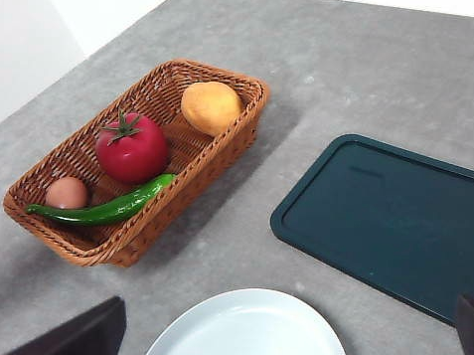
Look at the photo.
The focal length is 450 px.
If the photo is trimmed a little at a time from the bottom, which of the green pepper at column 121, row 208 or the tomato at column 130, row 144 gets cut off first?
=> the green pepper
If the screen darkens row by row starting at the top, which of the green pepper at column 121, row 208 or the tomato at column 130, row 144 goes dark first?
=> the tomato
